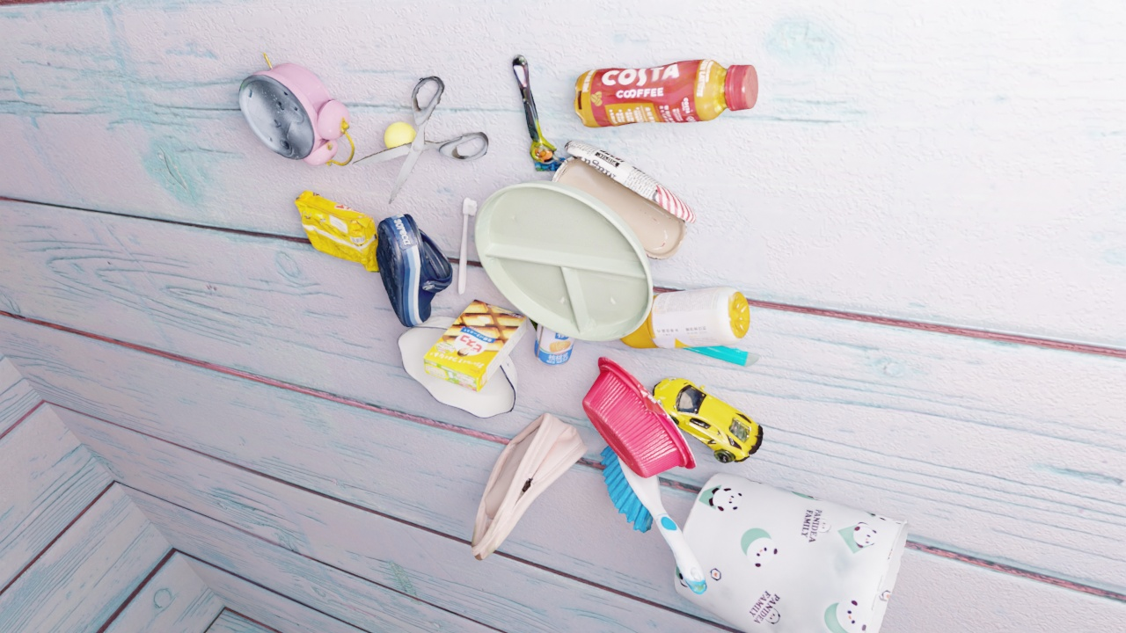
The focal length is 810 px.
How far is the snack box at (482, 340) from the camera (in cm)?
112.1
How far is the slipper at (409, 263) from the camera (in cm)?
111.0
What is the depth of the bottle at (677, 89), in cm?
77.7
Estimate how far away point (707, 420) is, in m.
1.038
